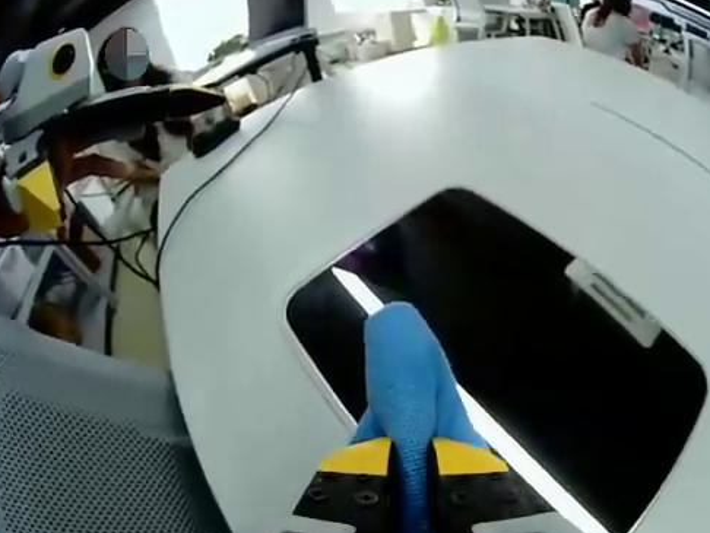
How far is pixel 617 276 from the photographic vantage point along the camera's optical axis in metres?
0.14

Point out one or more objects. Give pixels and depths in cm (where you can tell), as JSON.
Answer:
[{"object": "grey mesh chair", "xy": [72, 472]}, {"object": "dark rectangular mirror", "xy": [528, 342]}, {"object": "blue cleaning cloth", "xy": [408, 384], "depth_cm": 11.0}]

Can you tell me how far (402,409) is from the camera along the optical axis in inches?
4.09

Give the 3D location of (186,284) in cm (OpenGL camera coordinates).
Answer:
(-15.3, -1.1, -25.0)

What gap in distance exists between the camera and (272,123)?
1.504ft

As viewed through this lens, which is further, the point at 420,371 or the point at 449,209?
the point at 449,209

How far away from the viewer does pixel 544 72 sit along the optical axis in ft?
1.35

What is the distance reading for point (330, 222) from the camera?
238mm

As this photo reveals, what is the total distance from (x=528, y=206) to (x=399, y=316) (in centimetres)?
14.0

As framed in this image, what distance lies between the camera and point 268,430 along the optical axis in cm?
14.6

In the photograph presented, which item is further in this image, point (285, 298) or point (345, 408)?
point (285, 298)

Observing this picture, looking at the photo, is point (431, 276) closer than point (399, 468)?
No

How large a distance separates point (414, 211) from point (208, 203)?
0.820 feet

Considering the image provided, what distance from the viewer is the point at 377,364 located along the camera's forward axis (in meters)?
0.12

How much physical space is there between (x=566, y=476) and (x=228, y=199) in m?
0.37

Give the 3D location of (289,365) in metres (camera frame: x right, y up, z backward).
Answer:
(-0.038, -0.056, -0.168)

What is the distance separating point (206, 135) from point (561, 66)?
705mm

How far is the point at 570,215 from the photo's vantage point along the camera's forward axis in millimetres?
183
